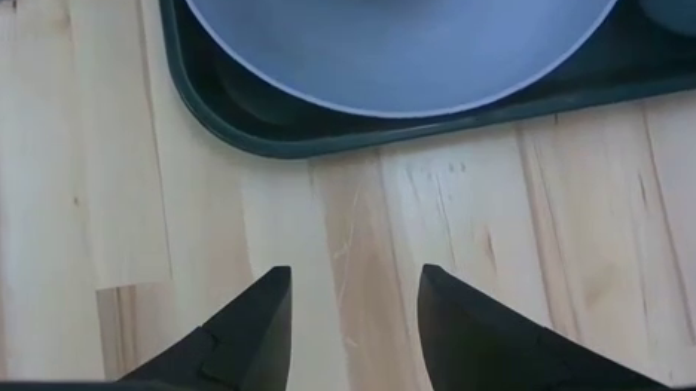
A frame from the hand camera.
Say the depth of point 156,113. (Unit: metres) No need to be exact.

roughly 0.27 m

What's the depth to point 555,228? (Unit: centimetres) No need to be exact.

roughly 27 cm

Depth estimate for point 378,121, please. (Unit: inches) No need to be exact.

roughly 10 in

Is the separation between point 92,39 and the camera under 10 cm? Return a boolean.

false

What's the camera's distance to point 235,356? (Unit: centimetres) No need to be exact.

roughly 6 cm

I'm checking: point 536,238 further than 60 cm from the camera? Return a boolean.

false

